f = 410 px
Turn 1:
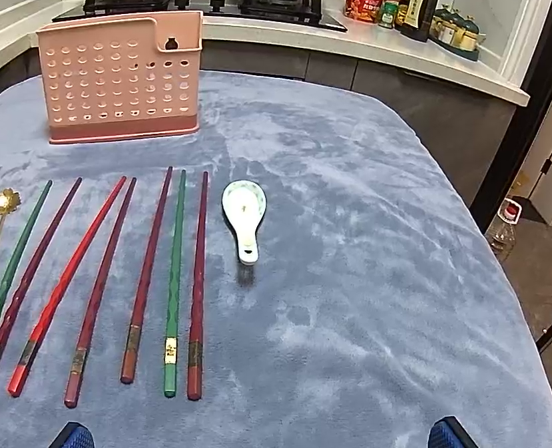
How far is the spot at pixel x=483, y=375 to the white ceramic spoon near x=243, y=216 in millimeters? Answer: 230
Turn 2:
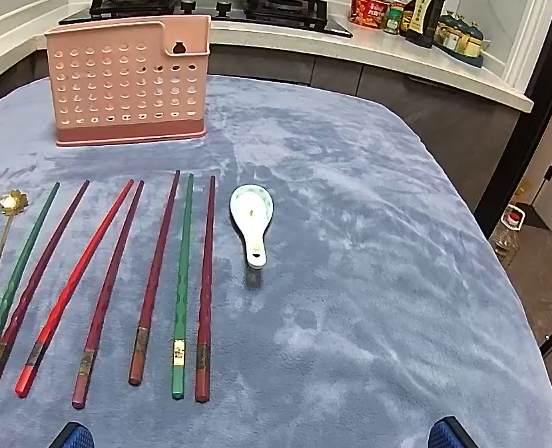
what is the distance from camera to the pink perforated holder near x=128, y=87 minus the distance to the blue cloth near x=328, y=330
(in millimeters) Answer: 153
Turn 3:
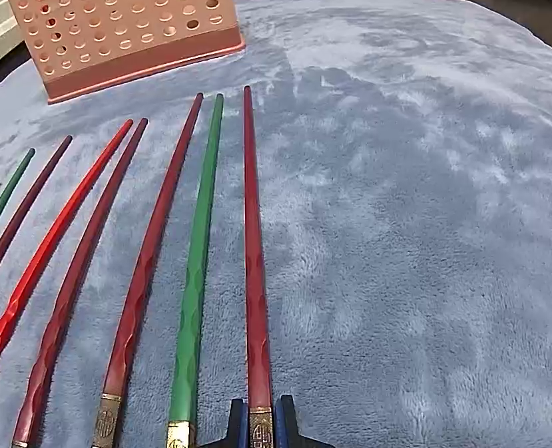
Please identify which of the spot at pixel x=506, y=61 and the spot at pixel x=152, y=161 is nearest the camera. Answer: spot at pixel x=152, y=161
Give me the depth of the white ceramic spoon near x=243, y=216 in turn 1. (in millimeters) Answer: 352
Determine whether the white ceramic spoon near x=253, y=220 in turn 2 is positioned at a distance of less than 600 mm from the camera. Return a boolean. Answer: true
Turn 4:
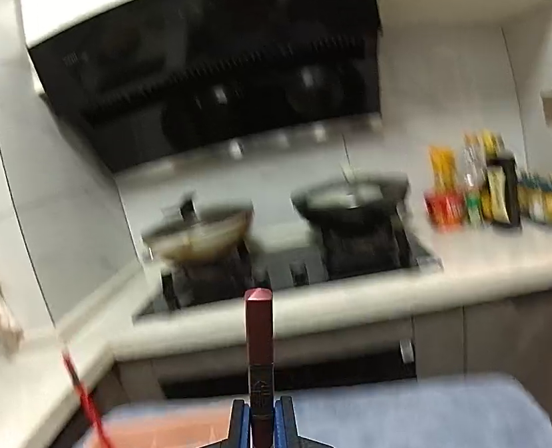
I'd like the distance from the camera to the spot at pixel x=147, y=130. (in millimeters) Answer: 1219
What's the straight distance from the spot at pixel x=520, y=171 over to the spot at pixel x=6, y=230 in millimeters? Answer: 1583
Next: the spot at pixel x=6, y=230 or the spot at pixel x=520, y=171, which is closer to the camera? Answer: spot at pixel x=6, y=230
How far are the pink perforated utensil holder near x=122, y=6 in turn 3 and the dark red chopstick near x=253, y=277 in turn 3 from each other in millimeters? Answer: 268
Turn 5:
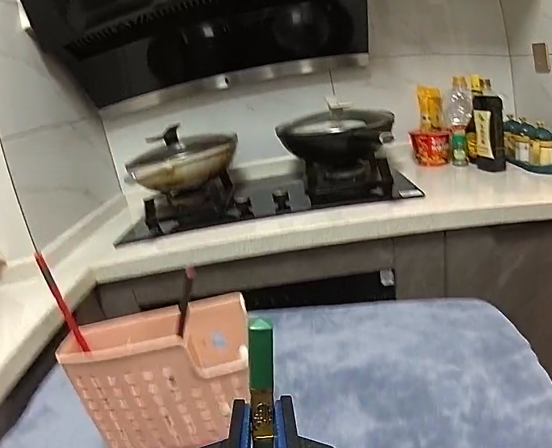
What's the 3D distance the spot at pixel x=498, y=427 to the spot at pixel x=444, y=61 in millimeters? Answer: 1260
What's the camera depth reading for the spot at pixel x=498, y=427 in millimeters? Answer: 318
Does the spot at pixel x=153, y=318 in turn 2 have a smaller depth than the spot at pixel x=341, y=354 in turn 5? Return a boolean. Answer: true
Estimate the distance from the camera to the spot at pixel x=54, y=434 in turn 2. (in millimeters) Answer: 189
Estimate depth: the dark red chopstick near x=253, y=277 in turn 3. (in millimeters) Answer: 146
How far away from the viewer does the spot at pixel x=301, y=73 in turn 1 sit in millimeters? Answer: 973
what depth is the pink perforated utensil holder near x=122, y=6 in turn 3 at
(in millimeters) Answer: 285
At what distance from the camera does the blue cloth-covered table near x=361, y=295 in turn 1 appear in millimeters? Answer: 305
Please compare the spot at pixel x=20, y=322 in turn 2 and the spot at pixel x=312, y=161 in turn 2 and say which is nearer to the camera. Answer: spot at pixel x=20, y=322 in turn 2
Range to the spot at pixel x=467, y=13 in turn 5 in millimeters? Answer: 1195
